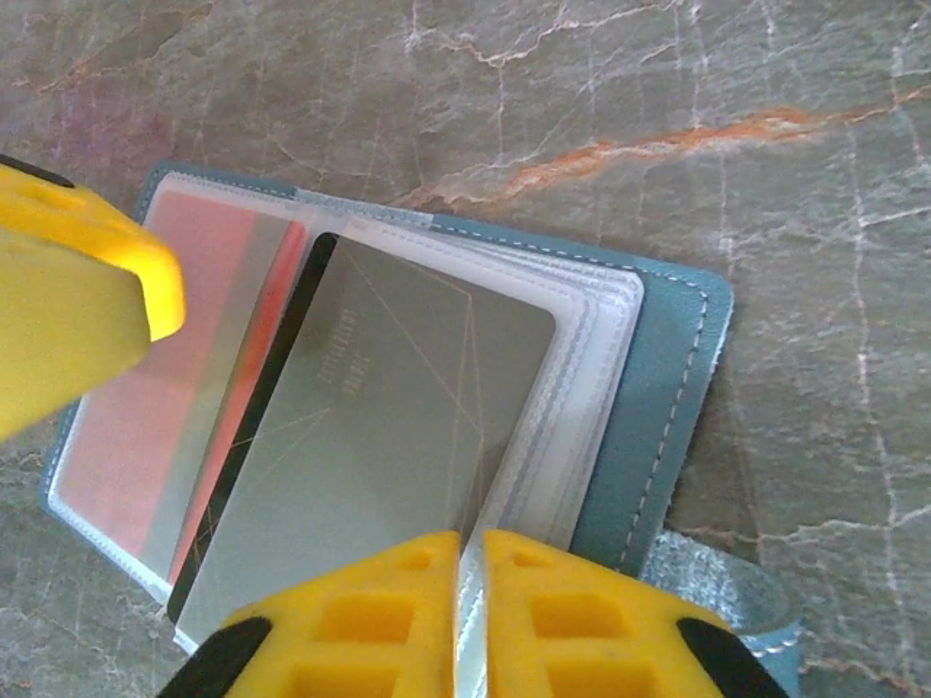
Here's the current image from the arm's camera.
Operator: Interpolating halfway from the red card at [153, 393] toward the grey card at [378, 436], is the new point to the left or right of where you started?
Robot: right
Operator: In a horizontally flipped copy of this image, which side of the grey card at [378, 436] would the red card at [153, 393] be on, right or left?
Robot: right
